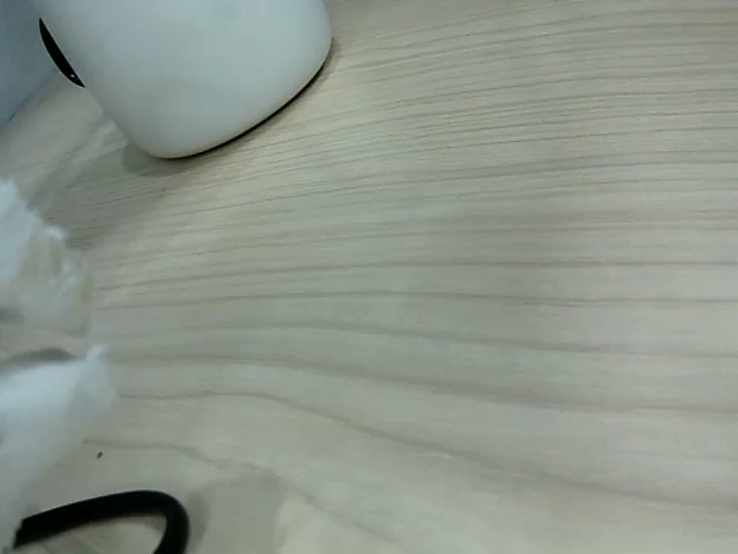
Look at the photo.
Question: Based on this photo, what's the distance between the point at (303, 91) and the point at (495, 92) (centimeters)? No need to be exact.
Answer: 3 cm

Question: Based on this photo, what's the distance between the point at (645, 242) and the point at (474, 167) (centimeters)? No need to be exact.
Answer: 2 cm

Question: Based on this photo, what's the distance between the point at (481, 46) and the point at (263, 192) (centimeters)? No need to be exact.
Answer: 3 cm

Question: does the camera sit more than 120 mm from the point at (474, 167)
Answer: No

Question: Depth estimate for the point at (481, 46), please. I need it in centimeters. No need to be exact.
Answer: 8 cm

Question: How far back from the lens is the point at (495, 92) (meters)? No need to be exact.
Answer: 0.07 m

